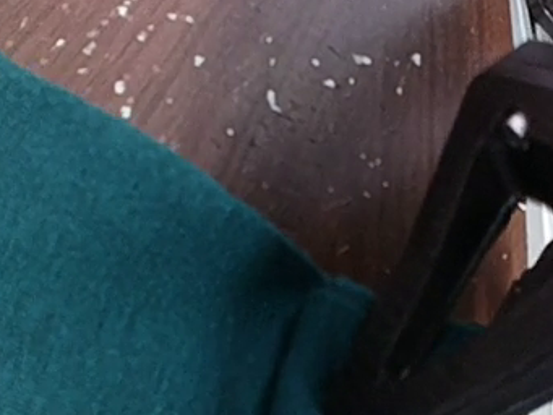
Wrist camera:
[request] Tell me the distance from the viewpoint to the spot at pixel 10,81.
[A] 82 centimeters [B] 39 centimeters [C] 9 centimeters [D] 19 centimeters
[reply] C
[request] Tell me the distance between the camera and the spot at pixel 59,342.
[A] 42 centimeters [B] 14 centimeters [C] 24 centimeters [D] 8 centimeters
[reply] D
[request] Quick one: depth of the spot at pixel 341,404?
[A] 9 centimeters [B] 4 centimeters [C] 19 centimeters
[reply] A
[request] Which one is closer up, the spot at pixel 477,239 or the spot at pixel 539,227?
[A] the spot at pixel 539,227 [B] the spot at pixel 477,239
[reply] B
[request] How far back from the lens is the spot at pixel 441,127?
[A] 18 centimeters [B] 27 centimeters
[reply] A
